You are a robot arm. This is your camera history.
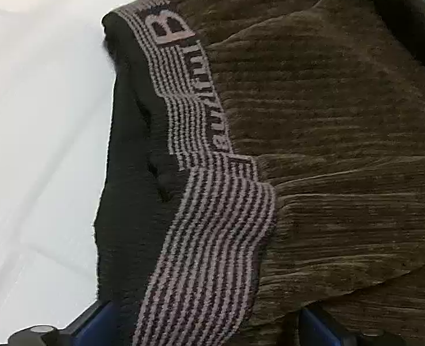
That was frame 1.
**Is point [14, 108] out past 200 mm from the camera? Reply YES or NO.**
YES

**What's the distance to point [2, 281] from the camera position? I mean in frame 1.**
198 mm

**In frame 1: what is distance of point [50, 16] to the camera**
290 mm

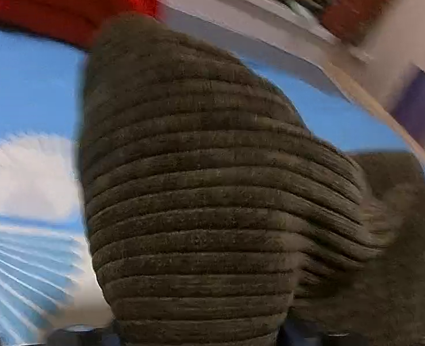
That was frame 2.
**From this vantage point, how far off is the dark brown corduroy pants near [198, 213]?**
120 mm

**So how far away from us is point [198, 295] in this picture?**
116 mm

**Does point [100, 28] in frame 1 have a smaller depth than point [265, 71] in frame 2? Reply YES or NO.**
YES

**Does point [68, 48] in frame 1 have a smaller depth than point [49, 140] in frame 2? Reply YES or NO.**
YES

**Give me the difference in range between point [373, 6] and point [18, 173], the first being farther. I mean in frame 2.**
962 mm

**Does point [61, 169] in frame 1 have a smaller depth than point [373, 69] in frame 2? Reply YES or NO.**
YES

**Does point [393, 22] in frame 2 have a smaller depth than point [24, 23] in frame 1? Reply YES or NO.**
NO

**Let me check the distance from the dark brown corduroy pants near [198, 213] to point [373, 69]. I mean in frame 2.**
1594 mm

